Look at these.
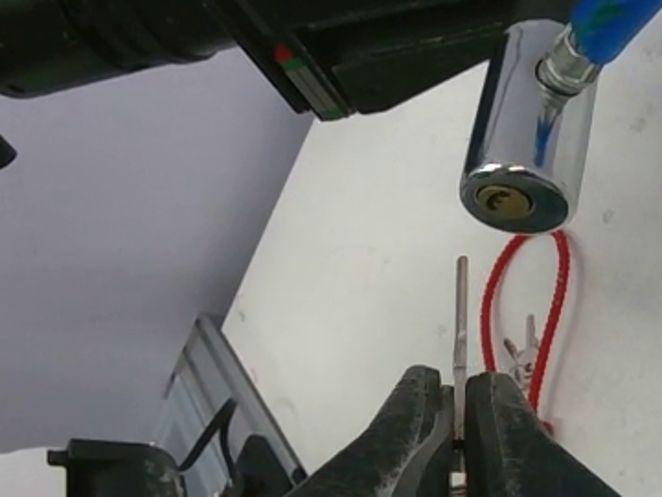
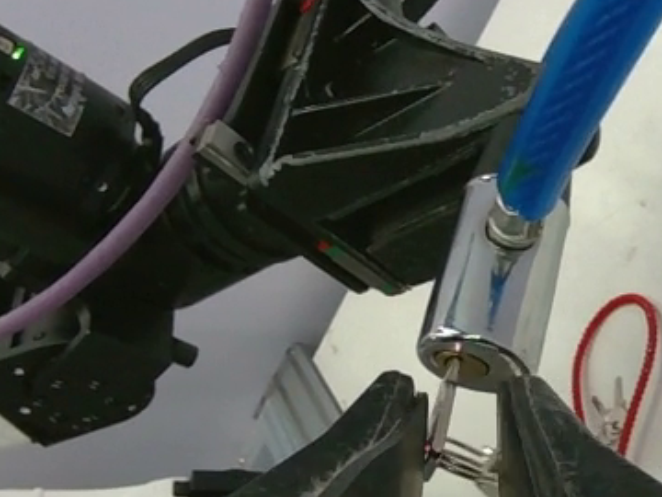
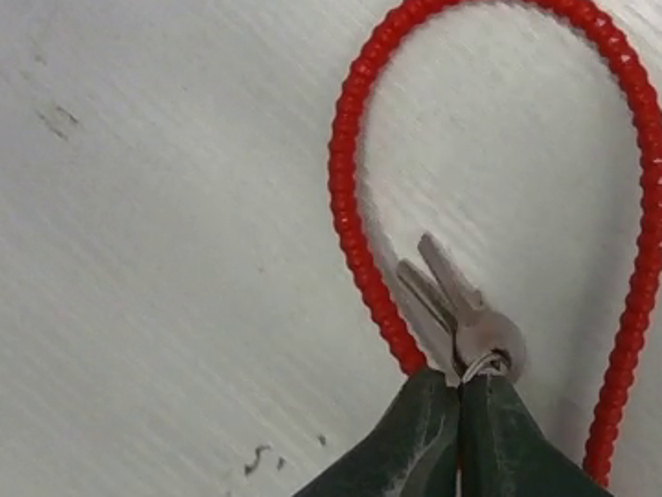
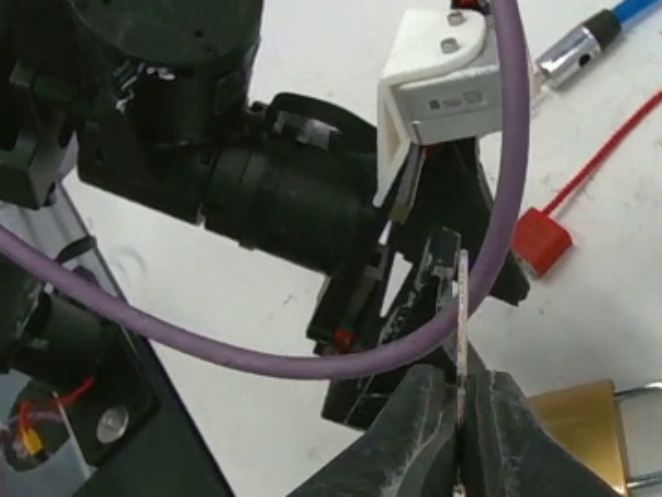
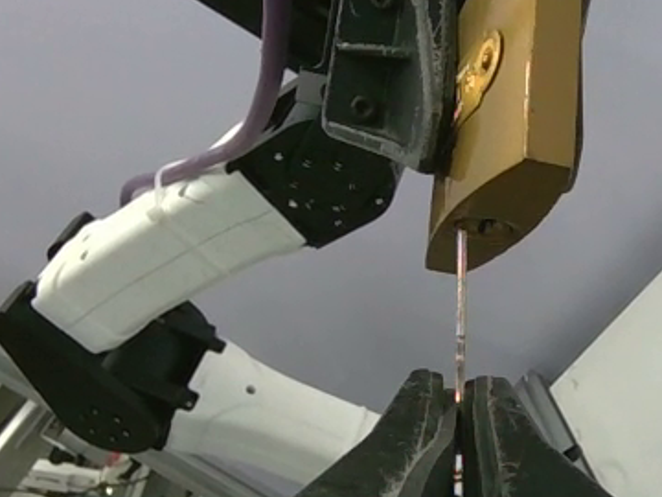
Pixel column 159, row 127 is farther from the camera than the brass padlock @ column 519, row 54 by 621 mm.
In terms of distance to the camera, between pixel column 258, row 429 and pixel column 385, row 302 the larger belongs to pixel column 385, row 302.
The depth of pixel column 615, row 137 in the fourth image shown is 492 mm.
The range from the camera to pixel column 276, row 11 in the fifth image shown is 302 mm.
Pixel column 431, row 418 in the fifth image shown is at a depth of 120 mm.
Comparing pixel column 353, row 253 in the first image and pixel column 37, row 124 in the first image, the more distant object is pixel column 37, row 124 in the first image.
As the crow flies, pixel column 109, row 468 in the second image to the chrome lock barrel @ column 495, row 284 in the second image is 728 mm.
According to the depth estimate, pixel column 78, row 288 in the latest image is 464 mm from the camera.
